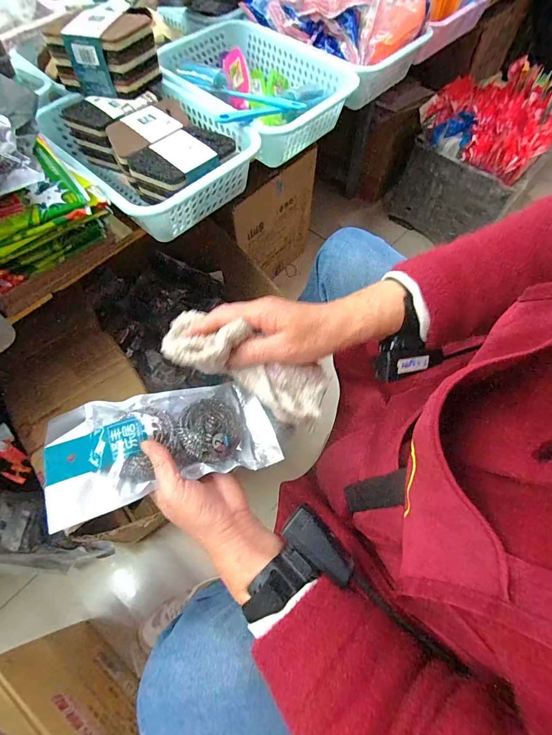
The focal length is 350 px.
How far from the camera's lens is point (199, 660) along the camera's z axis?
0.980 ft

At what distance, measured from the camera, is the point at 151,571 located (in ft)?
2.684

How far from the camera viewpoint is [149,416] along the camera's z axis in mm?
361

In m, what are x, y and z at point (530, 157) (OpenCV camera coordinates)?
(0.622, -0.514, 0.856)

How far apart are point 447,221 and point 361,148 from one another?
0.347 metres

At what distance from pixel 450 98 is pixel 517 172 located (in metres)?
0.272

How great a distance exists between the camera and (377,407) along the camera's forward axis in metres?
0.505

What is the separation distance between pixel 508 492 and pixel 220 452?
0.819 feet

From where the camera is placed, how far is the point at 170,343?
30.7cm

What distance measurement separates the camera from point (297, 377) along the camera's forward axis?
1.067ft

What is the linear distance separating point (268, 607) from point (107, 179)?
633 mm

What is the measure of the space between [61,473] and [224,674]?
0.220m

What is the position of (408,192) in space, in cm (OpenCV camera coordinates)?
(41.6, -54.9, 109.7)

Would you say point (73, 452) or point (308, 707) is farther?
point (73, 452)

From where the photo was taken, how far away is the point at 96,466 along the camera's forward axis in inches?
12.61

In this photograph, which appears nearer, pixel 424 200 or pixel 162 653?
pixel 162 653

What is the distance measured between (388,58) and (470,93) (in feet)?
1.691

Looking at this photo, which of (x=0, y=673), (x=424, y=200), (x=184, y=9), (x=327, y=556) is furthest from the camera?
(x=424, y=200)

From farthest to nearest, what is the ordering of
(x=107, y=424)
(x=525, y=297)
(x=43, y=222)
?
(x=43, y=222)
(x=107, y=424)
(x=525, y=297)

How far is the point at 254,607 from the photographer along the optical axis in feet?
0.946

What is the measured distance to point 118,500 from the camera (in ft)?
1.023

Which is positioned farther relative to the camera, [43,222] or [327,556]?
[43,222]

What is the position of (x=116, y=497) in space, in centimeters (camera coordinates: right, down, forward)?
(-14.2, 11.6, 31.2)
